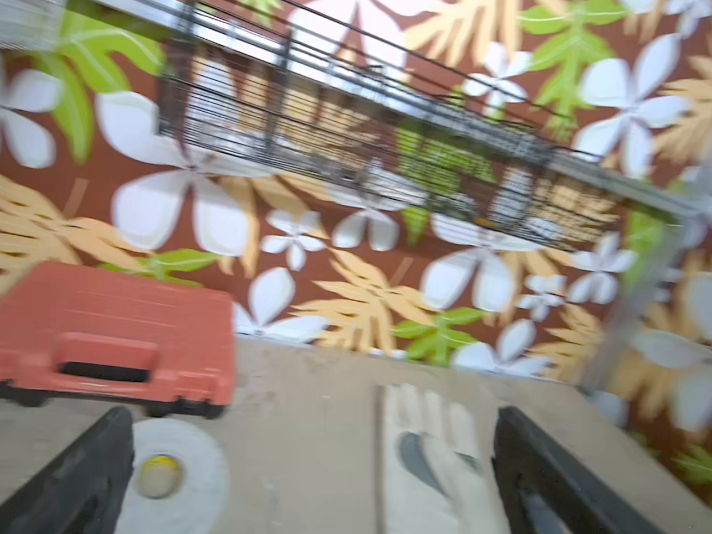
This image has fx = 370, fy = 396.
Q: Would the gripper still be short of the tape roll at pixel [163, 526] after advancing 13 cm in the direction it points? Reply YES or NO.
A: NO
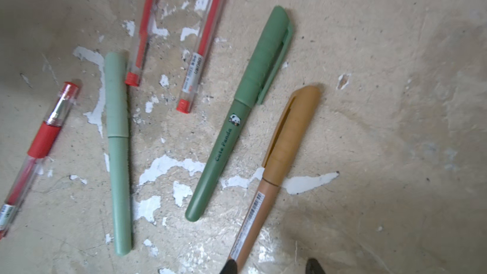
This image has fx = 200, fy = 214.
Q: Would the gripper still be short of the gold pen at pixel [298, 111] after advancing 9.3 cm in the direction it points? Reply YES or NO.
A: NO
